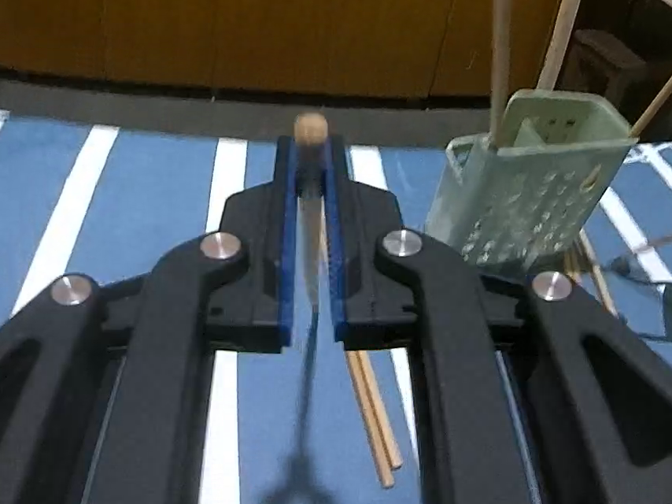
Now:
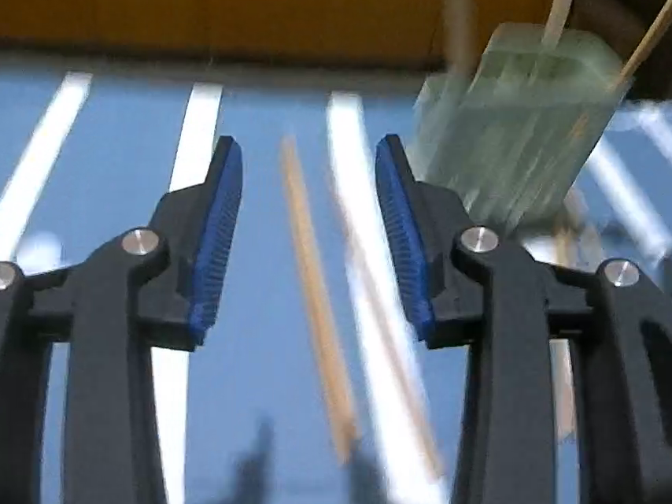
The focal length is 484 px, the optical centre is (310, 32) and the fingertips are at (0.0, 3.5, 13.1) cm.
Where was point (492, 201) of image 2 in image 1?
[511, 245]
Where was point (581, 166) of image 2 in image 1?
[592, 210]
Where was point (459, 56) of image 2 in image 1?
[493, 109]
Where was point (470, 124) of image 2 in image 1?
[496, 178]
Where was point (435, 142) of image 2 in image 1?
[464, 194]
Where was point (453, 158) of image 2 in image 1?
[479, 208]
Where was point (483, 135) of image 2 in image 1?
[507, 187]
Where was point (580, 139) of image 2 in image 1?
[593, 187]
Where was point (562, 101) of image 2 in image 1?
[579, 155]
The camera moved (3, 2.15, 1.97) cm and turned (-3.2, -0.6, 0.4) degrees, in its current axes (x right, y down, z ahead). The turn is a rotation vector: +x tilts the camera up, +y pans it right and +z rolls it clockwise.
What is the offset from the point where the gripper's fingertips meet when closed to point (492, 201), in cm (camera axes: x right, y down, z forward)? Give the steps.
In image 1: (511, 245)
Lens distortion: too large to triangulate
Estimated depth ≈ 30.6 cm
Right of the camera ≈ 12.7 cm
Down from the camera ≈ 11.8 cm
From the fingertips = (right, down, depth) − fingertips = (12.7, 11.8, 30.6) − (0.0, 3.5, 13.1) = (12.7, 8.3, 17.5) cm
If I closed now, would that point be between the fingertips? no
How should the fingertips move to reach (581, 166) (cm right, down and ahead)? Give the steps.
In image 1: (592, 210)
Lens distortion: too large to triangulate
Estimated depth ≈ 30.0 cm
Right of the camera ≈ 19.5 cm
Down from the camera ≈ 9.7 cm
From the fingertips = (right, down, depth) − fingertips = (19.5, 9.7, 30.0) − (0.0, 3.5, 13.1) = (19.5, 6.2, 16.9) cm
If I closed now, would that point be between the fingertips? no
